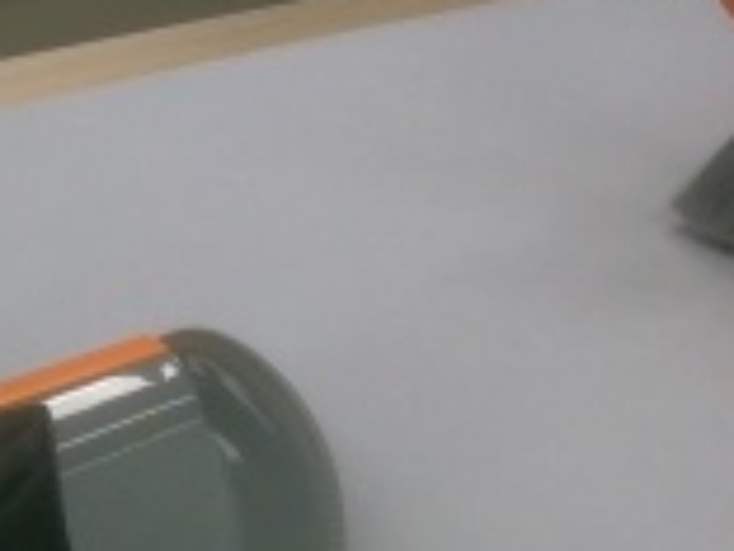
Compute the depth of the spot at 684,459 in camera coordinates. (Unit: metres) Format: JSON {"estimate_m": 0.242}
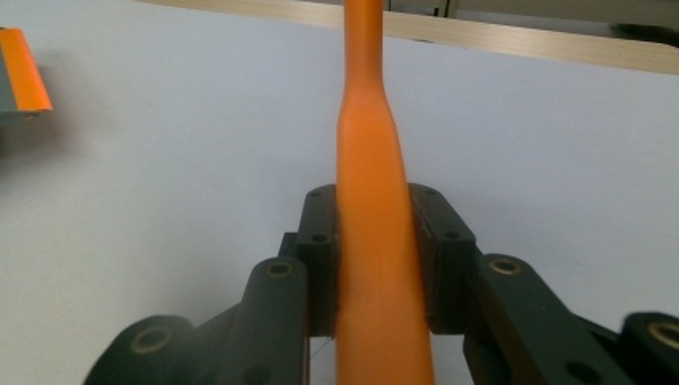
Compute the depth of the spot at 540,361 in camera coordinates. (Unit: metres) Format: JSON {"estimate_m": 0.047}
